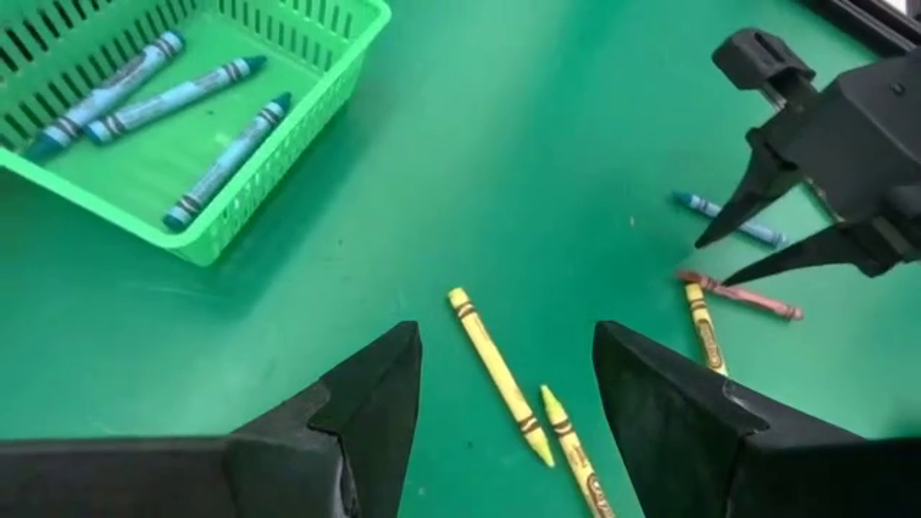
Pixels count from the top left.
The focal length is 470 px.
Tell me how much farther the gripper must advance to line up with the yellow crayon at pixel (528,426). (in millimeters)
The yellow crayon at pixel (528,426) is 86mm ahead.
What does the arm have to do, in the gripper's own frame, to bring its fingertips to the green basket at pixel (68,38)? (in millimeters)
The hand-frame displacement from the fingertips to the green basket at pixel (68,38) is 175mm left, 78mm up and 115mm forward.
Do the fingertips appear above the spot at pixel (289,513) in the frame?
Yes.
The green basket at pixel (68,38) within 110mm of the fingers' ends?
No
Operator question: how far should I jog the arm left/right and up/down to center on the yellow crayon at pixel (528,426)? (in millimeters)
Needs 20mm right and 94mm down to point at the yellow crayon at pixel (528,426).
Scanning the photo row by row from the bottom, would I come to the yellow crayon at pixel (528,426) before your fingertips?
Yes.
